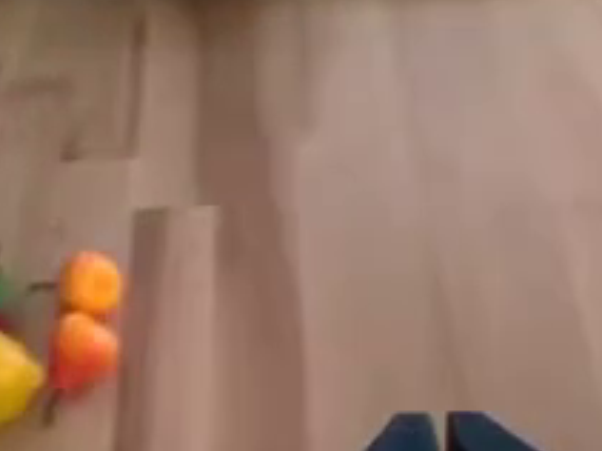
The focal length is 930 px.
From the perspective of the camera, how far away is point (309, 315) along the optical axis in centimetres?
44.7

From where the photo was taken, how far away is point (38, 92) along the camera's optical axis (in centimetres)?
56.6

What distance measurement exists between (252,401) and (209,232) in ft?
0.34

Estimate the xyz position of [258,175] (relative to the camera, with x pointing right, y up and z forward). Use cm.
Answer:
(-2.2, 2.6, 51.1)

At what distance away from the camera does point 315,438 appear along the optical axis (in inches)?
15.89

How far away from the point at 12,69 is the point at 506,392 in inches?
14.17

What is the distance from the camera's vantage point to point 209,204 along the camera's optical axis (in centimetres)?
50.0

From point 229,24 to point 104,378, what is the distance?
266 mm

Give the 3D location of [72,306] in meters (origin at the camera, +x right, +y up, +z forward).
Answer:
(-0.106, -0.039, 0.437)

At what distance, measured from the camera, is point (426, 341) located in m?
0.43

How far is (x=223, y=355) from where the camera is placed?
43.5 centimetres

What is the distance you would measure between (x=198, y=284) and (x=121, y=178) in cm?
8.9

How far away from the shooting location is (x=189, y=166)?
518mm

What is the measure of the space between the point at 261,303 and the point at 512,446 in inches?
14.35

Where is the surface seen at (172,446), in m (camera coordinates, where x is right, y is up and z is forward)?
(-0.056, -0.098, 0.405)

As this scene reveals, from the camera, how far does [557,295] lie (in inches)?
17.56

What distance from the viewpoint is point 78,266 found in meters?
0.44
